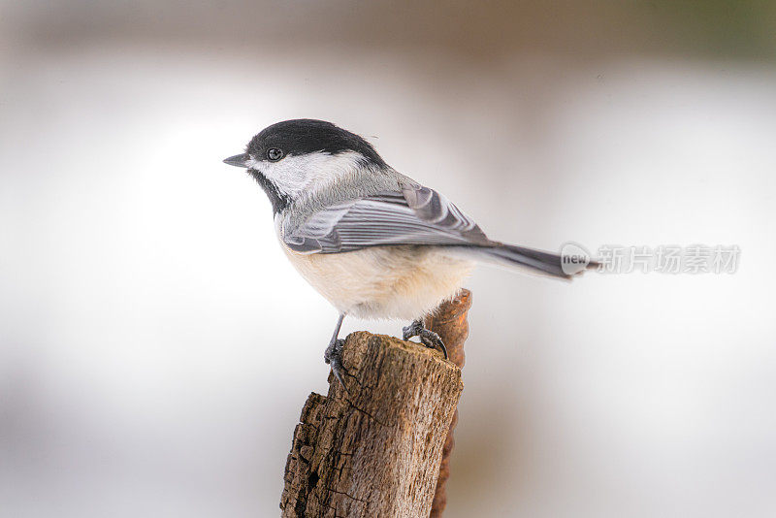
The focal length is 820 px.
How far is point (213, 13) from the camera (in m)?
0.342
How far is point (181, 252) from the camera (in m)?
0.367
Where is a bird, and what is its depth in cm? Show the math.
Location: (371, 229)
Opposite edges: (241, 153), (566, 278)
Size in pixels = sqrt((566 - 241)^2 + (278 - 153)^2) = 348 px
Real size ≈ 11.2 cm
Depth = focal length * real size / size in pixels = 820 * 11.2 / 348 = 26.4 cm
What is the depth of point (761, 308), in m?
0.359
